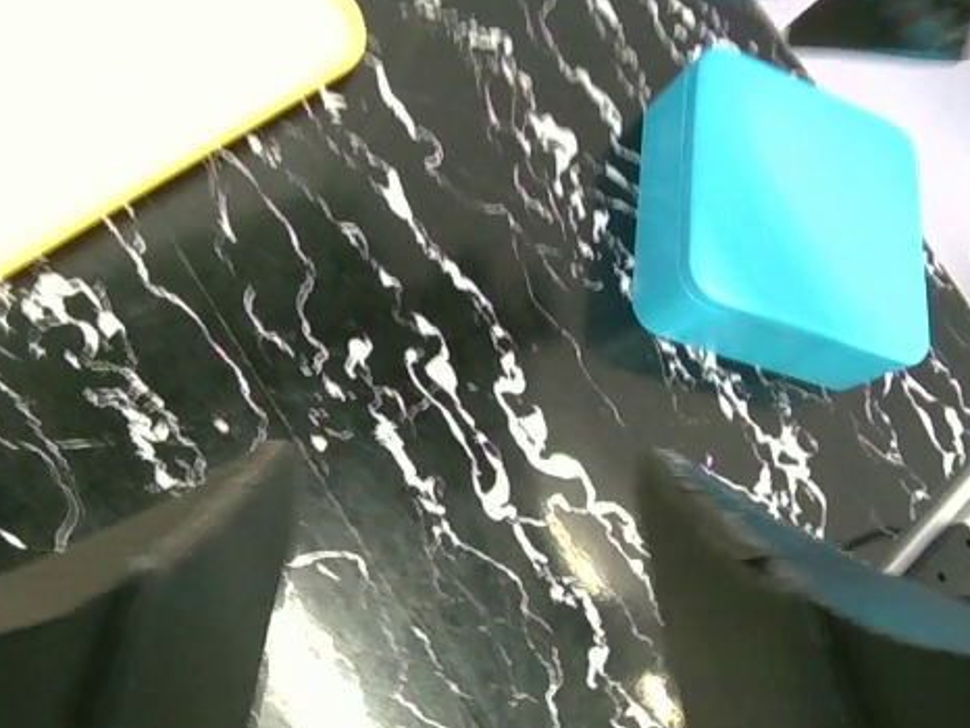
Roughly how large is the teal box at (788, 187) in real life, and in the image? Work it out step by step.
True size ≈ 19.5 cm
Opposite edges: (778, 372), (795, 77)
Size in pixels = √((795 − 778)² + (372 − 77)²) = 295 px
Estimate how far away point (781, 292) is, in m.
0.476
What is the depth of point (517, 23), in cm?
55.5
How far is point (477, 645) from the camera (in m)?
0.416
